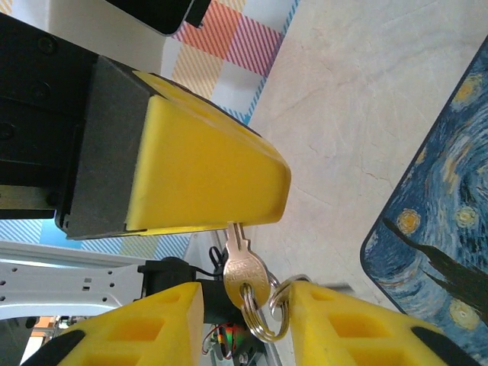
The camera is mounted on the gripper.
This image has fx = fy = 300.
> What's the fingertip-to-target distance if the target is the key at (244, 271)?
1.0 cm
